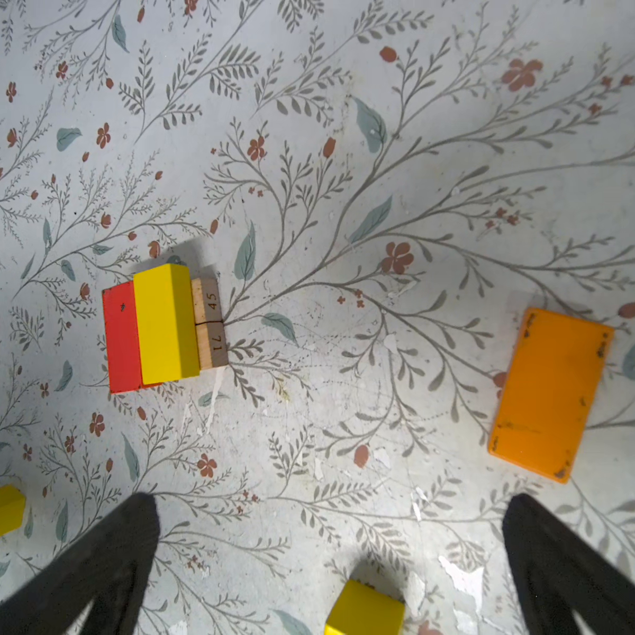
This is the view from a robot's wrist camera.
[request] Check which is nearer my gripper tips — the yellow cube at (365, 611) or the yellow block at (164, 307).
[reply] Nearer: the yellow cube
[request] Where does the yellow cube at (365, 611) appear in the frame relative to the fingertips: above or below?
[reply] Below
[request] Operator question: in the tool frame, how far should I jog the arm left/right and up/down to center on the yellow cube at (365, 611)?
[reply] Right: 1.7 cm, then down: 10.0 cm
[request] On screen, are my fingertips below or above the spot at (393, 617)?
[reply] Above
